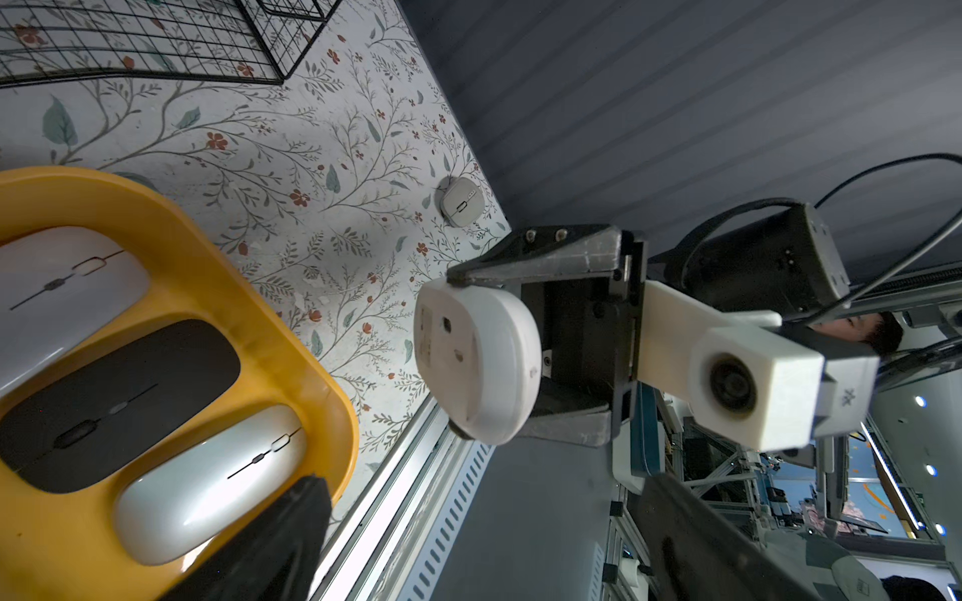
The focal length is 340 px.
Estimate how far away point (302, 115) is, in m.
0.366
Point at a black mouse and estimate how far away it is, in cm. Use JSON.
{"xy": [113, 401], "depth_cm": 19.3}
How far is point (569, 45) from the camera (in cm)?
54.8
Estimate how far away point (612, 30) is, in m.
0.518
